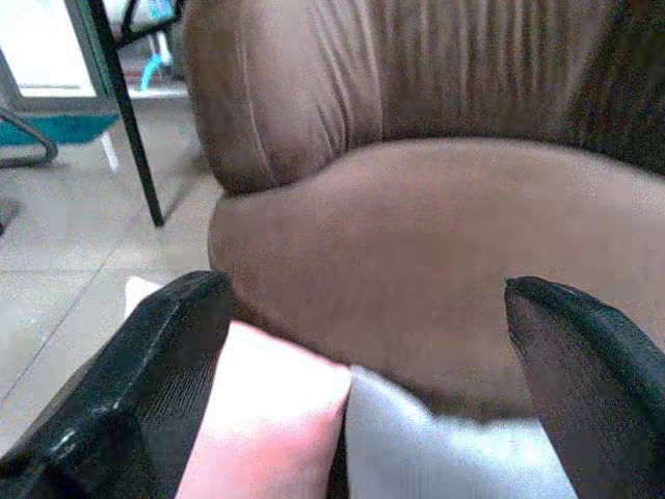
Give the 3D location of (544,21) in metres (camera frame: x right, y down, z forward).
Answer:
(0.323, -0.360, 0.655)

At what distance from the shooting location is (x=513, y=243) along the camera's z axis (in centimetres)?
43.4

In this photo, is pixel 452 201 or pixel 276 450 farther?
pixel 452 201

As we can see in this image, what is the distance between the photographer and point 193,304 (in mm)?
79

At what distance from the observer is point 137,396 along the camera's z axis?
60 mm

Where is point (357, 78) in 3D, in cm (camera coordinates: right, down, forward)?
(3.1, -27.0, 65.8)

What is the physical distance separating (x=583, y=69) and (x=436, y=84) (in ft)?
0.743

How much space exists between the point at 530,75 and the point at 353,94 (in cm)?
29.1

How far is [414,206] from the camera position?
494 mm

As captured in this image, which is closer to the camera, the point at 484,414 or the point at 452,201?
the point at 484,414

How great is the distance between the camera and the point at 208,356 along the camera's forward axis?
0.089 m

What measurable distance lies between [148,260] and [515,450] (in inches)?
38.53

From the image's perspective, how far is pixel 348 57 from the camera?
637 mm

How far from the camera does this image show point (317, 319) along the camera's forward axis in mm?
405

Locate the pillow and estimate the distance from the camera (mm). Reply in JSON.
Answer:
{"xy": [312, 425], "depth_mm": 353}

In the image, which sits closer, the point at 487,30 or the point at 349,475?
the point at 349,475

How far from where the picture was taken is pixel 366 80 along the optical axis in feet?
2.193

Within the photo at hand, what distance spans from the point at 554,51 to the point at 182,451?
30.69 inches
